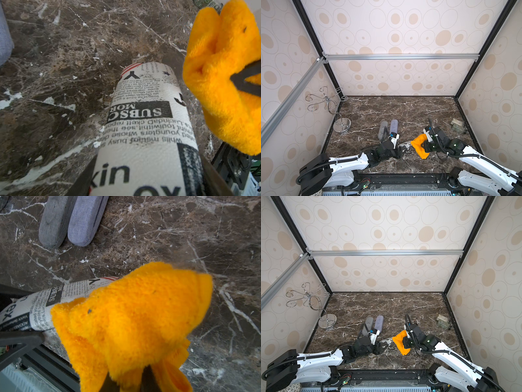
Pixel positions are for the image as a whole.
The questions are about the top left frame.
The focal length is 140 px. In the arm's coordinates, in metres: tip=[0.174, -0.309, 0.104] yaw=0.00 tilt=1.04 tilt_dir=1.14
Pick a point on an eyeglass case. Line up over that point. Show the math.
Eyeglass case: at (144, 131)
Spot straight below the gripper: (100, 158)
Offset right in the image ≈ -0.015 m (as if seen from straight overhead; perspective puts the point's pixel right of the landing spot)
Offset up in the image ≈ 0.016 m
Image right, in the arm's axes = (cos(yaw), sin(yaw)) = (cos(0.00), sin(0.00)) = (1.000, 0.000)
Image up, in the arm's axes = (-sin(yaw), cos(yaw)) = (0.000, 1.000)
Move = offset right × image right + offset up × image up = -0.015 × (1.000, 0.000) + 0.016 × (0.000, 1.000) = (-0.015, 0.016) m
New position = tip + move = (0.174, -0.309) + (-0.015, 0.016) = (0.159, -0.293) m
Length of the move = √((-0.015)² + 0.016²) = 0.022 m
Lined up to begin with (within 0.02 m)? 0.022 ≥ 0.02, so no
